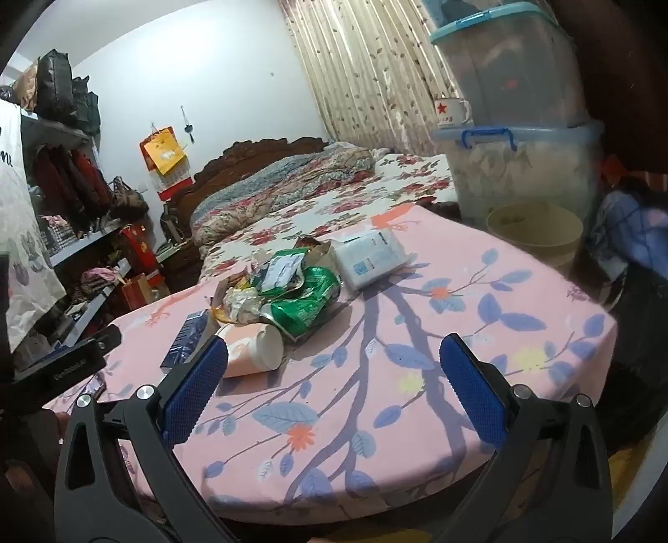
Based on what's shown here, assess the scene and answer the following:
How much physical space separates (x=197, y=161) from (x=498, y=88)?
246.1 centimetres

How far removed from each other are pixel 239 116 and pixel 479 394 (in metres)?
2.737

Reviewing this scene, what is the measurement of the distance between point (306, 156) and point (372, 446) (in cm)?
243.2

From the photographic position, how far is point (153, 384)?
0.973ft

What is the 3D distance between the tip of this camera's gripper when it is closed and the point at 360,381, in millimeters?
128

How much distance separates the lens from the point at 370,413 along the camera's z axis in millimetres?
197

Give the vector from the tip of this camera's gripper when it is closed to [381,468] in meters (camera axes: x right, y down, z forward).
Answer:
(0.035, 0.115, 0.020)

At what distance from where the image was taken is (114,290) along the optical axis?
1304 millimetres

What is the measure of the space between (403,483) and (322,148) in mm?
2767

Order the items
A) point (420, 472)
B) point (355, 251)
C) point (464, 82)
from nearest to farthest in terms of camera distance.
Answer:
point (420, 472) → point (355, 251) → point (464, 82)

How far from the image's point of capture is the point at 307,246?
37.7 centimetres

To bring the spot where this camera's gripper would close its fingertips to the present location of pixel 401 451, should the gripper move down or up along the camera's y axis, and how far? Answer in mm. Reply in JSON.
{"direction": "down", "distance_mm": 104}

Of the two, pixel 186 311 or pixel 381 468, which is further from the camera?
pixel 186 311

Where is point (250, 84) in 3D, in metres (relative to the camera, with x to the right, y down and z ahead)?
(-0.848, -1.866, 2.019)

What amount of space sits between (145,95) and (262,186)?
170.0cm

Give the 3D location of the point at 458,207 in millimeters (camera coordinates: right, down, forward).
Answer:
(422, -207, 786)

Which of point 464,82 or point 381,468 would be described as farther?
point 464,82

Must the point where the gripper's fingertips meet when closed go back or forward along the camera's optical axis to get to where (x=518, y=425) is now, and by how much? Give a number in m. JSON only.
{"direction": "back", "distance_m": 0.081}

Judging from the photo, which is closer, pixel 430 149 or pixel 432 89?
pixel 432 89

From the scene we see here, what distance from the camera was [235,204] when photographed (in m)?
1.788

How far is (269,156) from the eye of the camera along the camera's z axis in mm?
2306

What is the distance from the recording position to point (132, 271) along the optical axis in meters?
1.695

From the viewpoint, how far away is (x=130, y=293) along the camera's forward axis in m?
1.375

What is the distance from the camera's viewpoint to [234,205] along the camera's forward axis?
5.819 feet

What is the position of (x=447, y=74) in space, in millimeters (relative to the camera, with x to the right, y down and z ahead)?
(612, -1045, 990)

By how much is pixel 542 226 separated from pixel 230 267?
3.294 feet

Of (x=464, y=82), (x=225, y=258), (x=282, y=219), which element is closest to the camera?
(x=464, y=82)
